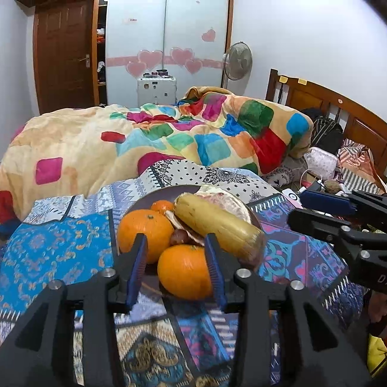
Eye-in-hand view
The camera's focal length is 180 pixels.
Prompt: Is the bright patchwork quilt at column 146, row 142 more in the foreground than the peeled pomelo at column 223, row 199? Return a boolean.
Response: false

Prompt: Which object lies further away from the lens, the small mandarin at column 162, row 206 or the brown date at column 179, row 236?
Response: That's the small mandarin.

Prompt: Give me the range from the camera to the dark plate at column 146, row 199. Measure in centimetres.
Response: That's 28.1 cm.

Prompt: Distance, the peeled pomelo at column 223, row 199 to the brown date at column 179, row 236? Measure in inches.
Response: Around 4.4 in.

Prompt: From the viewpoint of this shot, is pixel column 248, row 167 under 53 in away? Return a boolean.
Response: true

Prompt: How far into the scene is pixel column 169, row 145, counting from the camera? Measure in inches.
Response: 21.5 in, roughly.

